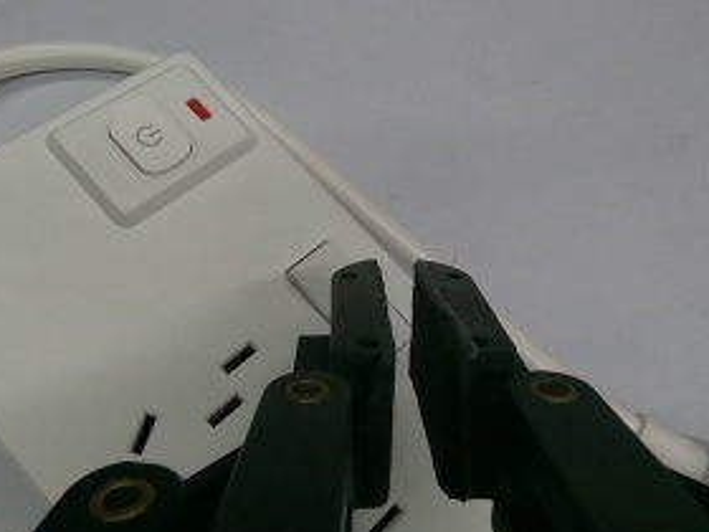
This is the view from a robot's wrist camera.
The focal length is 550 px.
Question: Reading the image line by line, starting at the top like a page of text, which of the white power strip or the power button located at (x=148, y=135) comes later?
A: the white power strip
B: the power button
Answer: A

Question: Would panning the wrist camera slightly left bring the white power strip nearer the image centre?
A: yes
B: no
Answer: A

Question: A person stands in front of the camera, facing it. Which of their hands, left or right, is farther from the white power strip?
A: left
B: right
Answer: A

